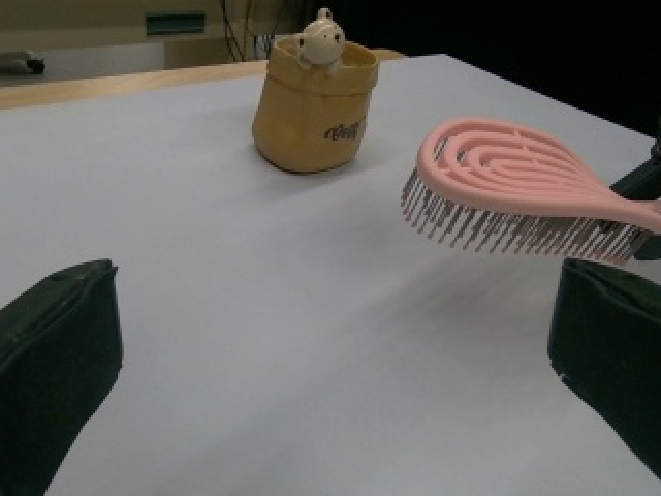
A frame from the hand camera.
Query: What's the depth of point [77, 52] in this frame?
(A) 2.04m
(B) 1.03m
Result: A
Query: What's the depth of point [597, 323] in this frame?
(A) 0.12m
(B) 0.07m
(C) 0.20m
(D) 0.05m
Result: B
Query: What's the depth of point [112, 240] in this frame?
(A) 0.40m
(B) 0.67m
(C) 0.23m
Result: C
